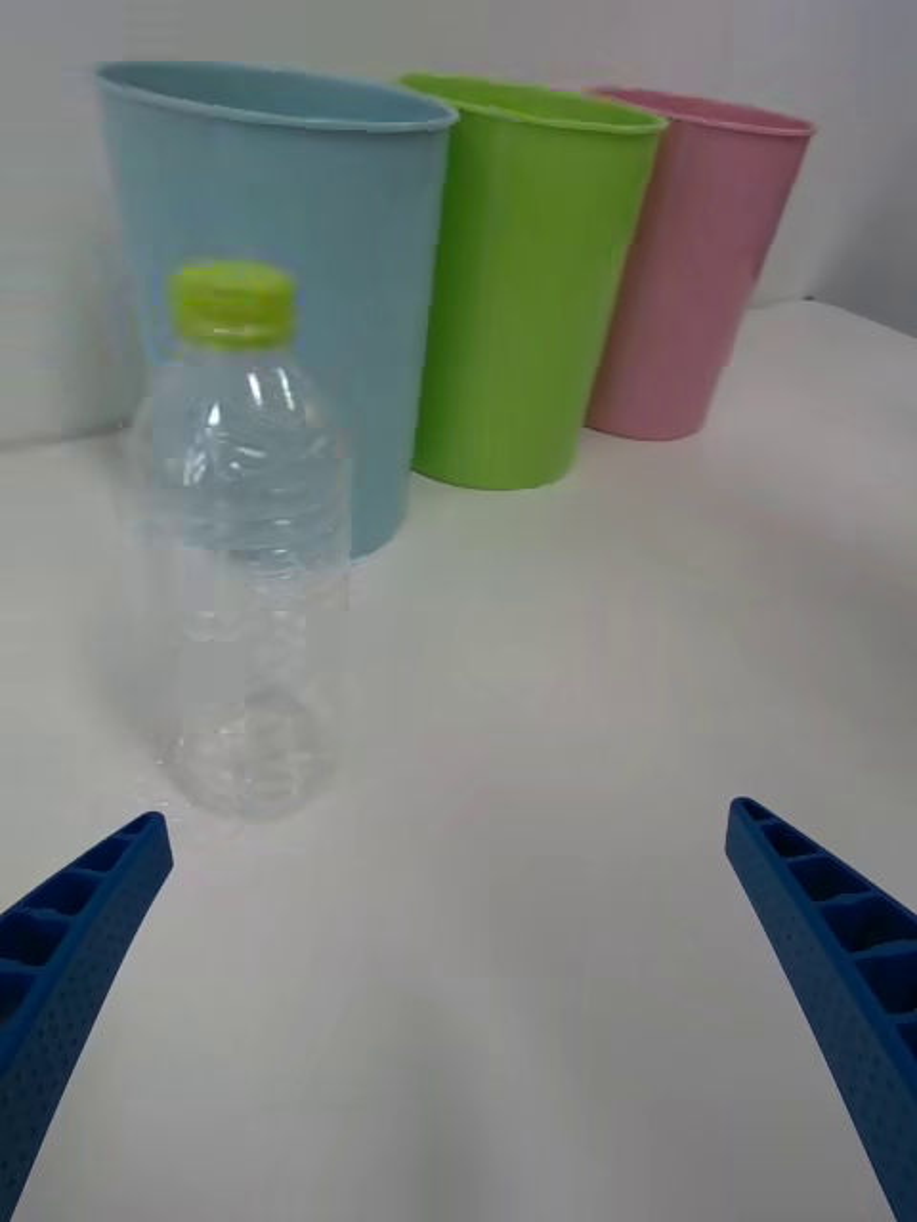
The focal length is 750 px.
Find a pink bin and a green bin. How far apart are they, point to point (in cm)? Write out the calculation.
Pink bin: pixel (692, 256), depth: about 51.2 cm
Green bin: pixel (512, 277), depth: about 42.4 cm
Offset across the image: about 14.1 cm
Depth offset = 51.2 - 42.4 = 8.8 cm
Total distance = sqrt(offset across the image^2 + depth offset^2) = sqrt(14.1^2 + 8.8^2) = 16.6 cm
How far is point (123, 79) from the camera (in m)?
0.334
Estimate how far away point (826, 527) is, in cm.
53.0
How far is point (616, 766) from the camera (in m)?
0.340
